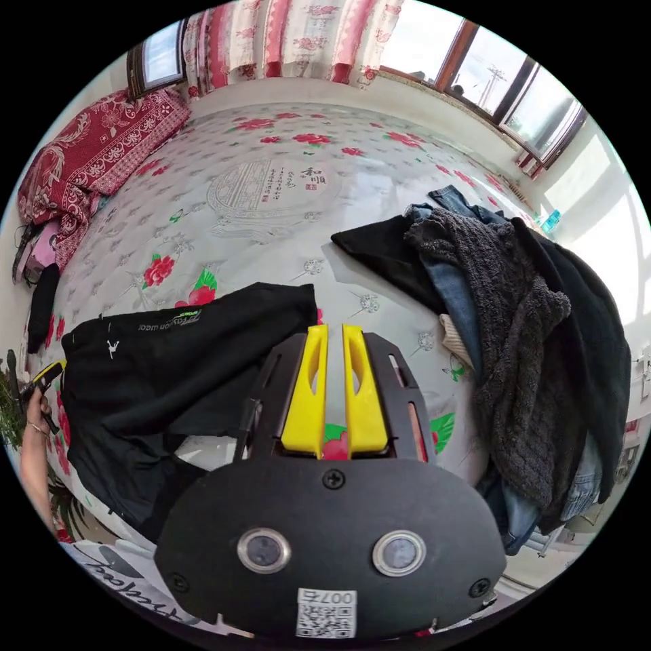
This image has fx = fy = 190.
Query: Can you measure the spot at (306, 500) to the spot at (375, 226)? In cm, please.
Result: 42.8 centimeters
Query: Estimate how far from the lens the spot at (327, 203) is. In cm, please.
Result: 38.0 centimeters
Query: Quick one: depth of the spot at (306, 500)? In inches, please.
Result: 1.5 inches
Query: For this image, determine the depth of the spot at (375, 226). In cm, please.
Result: 35.5 centimeters
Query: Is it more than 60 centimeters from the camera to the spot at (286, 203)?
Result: no
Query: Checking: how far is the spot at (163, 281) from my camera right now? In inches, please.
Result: 11.1 inches
